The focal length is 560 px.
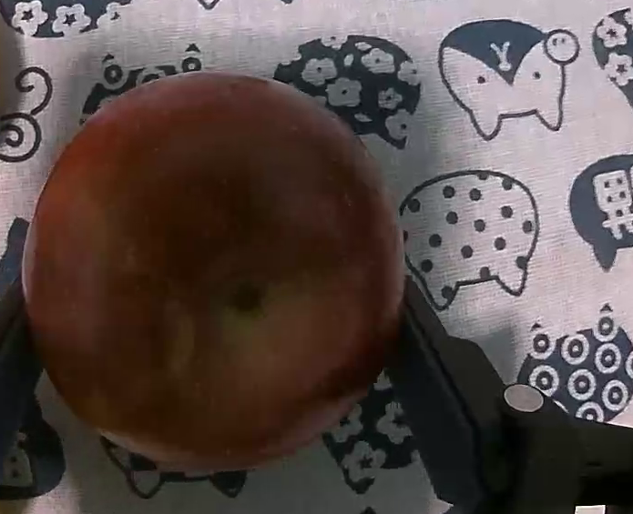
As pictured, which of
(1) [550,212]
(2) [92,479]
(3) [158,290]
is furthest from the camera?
(1) [550,212]

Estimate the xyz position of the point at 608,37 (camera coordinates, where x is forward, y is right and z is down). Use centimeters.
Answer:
(15.7, 9.9, -6.5)

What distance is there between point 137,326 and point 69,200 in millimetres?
23

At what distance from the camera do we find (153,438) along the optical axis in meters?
0.089

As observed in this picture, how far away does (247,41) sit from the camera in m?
0.146

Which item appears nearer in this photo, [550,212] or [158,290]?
[158,290]

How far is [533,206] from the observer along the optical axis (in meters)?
0.153

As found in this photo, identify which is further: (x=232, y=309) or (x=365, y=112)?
(x=365, y=112)

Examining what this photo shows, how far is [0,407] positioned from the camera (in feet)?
0.261

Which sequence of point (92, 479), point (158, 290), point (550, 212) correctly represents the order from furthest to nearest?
point (550, 212) → point (92, 479) → point (158, 290)

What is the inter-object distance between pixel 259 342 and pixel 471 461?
3.8 centimetres

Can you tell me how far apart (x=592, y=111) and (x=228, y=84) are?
12.1 centimetres

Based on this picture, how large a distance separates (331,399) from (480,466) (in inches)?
1.20

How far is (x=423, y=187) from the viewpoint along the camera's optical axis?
0.151m

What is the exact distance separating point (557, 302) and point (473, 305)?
0.027 metres

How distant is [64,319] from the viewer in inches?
3.29

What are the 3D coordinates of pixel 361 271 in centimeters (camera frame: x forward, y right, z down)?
(9.3, 0.7, 0.2)

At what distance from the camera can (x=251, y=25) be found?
0.147 meters

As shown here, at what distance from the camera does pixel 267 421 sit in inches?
3.61

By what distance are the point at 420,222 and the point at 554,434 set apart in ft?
0.271

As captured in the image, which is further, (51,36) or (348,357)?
(51,36)

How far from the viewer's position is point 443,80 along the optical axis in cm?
15.3

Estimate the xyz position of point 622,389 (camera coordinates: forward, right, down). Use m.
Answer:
(0.148, 0.092, 0.043)
